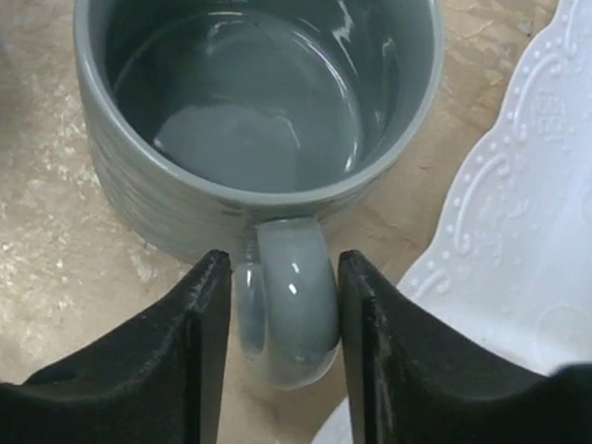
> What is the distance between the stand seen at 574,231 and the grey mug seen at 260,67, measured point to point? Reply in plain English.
The 3D distance between the stand seen at 574,231 and the grey mug seen at 260,67 comes to 141 millimeters.
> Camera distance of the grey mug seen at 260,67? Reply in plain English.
The estimated depth of the grey mug seen at 260,67 from the camera is 207 millimeters.
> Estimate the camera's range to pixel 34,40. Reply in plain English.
The photo places pixel 34,40 at a depth of 213 millimeters.
